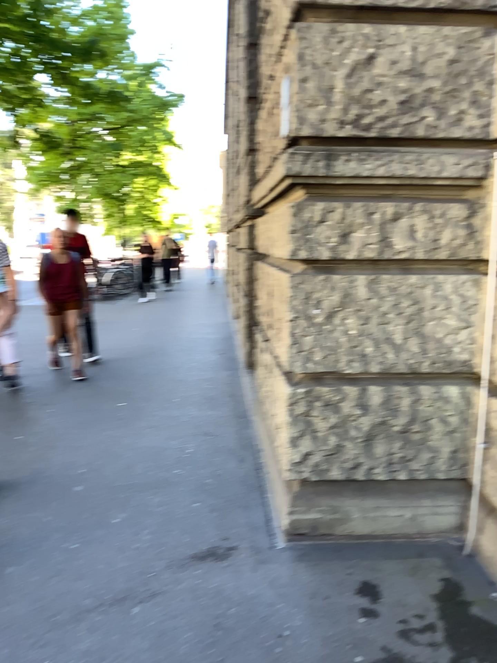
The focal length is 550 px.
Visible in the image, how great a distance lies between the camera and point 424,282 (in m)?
2.44

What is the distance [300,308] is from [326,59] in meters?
1.03

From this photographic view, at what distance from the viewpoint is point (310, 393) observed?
8.18 feet

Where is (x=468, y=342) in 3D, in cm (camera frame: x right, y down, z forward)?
(99, 6, 248)

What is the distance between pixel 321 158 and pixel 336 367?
911 millimetres

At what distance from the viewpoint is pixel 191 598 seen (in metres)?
2.16

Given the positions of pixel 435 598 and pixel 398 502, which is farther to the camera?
pixel 398 502

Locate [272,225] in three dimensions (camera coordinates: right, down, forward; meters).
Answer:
(0.10, -0.46, 2.43)

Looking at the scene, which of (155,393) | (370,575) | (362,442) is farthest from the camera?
(155,393)

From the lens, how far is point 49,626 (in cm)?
200

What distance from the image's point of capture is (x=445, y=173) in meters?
2.33

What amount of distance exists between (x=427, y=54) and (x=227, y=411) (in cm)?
305

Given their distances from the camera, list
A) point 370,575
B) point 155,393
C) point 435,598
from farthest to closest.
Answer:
point 155,393 > point 370,575 > point 435,598

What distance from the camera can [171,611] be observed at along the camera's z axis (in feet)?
6.85

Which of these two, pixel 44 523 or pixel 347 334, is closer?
pixel 347 334

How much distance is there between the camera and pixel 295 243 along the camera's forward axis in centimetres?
237

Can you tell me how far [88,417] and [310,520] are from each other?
2342 millimetres

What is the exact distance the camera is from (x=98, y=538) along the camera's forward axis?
8.44ft

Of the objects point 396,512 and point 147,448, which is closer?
point 396,512

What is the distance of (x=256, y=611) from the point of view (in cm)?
209

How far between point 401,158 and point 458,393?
109 cm

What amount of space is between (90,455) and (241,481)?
1.04m

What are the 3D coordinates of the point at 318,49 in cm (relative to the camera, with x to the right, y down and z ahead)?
(28, -115, 226)
